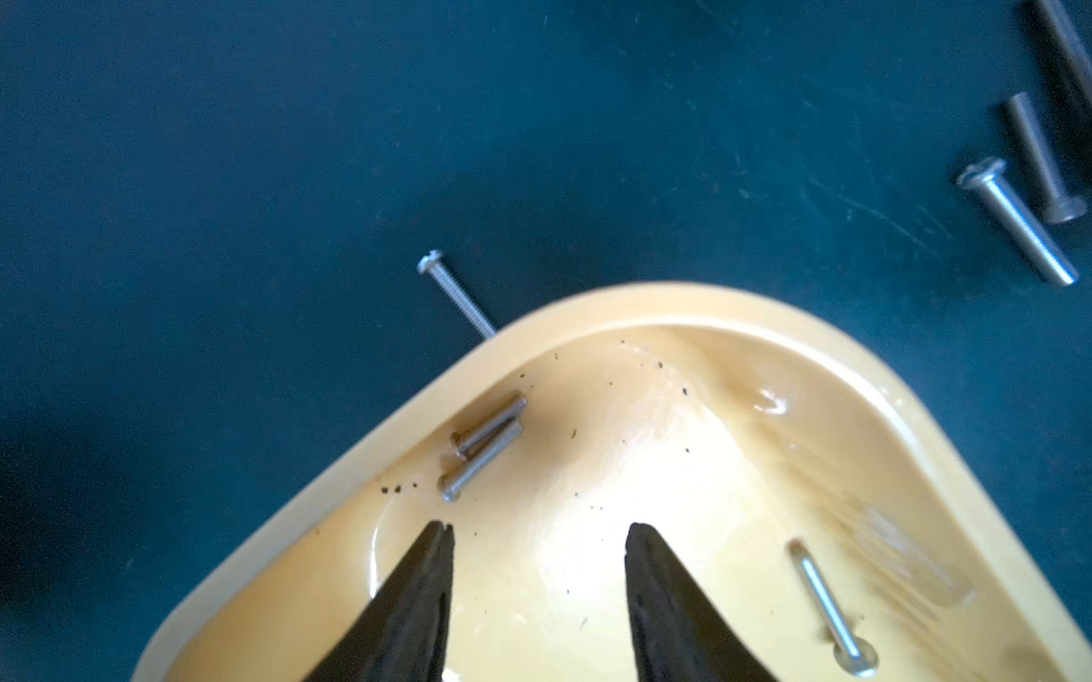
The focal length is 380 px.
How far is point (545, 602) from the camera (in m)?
0.134
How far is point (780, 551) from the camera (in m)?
0.126
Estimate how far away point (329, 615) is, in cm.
13.6
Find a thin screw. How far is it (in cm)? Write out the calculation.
Pixel: (430, 263)
Opposite edges: (425, 256), (481, 334)
Apparent size = √((481 − 425)² + (334 − 256)²) = 96 px
Actual size ≈ 2.9 cm
Depth = focal length × actual size / apparent size = 380 × 2.9 / 96 = 11.5 cm
